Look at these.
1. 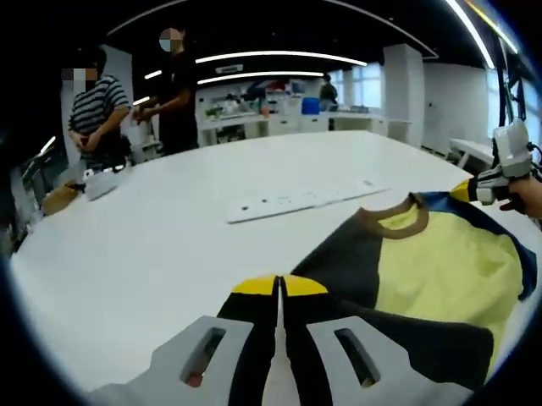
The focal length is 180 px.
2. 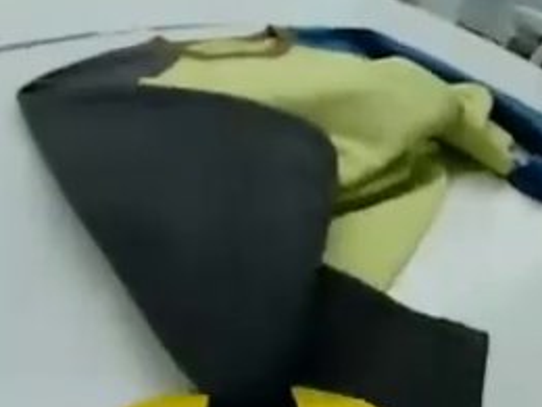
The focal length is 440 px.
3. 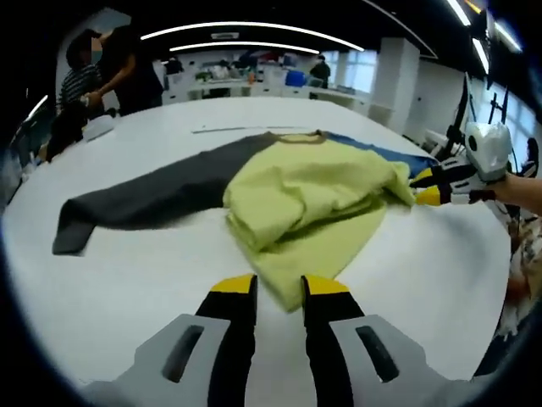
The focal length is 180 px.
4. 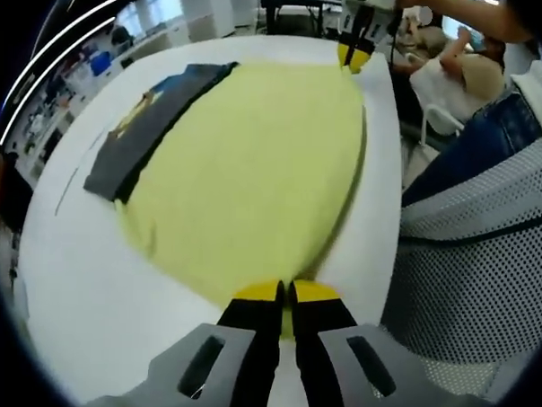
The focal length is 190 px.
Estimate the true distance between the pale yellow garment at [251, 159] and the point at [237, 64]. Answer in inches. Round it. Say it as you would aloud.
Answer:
eleven inches
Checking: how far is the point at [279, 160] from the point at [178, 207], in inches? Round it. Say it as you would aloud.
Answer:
five inches
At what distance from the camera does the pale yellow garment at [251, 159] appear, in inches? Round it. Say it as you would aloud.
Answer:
eight inches
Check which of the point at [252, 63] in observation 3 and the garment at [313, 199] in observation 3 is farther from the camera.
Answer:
the point at [252, 63] in observation 3
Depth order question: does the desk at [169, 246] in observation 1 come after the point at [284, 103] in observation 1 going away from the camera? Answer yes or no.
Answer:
no
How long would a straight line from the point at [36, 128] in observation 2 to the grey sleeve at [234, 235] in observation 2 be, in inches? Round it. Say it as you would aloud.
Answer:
six inches
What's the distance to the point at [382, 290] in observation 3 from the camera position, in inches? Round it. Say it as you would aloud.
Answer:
five inches
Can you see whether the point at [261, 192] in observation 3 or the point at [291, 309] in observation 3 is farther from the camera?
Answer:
the point at [261, 192] in observation 3
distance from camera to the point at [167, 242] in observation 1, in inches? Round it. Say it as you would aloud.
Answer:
eight inches
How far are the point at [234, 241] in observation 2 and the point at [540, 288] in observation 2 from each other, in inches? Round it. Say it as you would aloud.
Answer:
six inches
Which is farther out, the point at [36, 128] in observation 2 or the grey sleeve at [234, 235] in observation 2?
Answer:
the point at [36, 128] in observation 2
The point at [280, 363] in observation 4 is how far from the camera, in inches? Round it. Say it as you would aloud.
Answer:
five inches
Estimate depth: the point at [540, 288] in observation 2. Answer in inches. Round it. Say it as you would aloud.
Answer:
seven inches
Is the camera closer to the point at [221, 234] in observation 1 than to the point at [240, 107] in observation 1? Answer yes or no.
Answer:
yes
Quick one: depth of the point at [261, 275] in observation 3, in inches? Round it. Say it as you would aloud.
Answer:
five inches
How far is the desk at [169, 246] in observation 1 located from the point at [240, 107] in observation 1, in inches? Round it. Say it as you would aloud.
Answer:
one hundred ninety-nine inches
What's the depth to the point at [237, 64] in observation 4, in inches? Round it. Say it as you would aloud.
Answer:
twelve inches
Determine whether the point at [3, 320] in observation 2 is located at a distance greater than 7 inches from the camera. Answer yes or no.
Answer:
no
